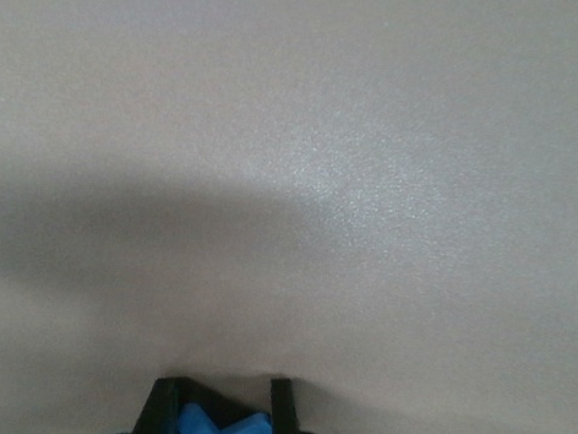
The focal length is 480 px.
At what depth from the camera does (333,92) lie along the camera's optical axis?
0.151 m

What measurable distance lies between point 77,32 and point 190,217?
0.219ft

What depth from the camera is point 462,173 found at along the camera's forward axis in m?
0.156

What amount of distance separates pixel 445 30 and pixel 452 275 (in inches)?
3.07

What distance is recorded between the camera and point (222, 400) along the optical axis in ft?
0.492

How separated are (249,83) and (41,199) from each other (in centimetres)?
7.4

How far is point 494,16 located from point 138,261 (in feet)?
0.448

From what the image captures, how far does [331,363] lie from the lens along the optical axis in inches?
6.04

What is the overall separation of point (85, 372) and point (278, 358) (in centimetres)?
6.2

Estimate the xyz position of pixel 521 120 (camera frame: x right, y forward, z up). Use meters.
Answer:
(0.074, 0.158, 0.031)

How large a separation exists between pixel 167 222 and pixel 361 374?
0.080 metres

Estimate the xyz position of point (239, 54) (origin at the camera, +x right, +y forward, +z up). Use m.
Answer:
(-0.016, 0.148, 0.050)

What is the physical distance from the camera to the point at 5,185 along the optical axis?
14.2 centimetres

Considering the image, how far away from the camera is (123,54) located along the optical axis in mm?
144

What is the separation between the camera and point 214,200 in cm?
14.8

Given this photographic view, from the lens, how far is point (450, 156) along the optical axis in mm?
156

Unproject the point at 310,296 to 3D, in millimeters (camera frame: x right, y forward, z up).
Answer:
(7, 152, -25)

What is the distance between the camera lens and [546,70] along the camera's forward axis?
158 mm
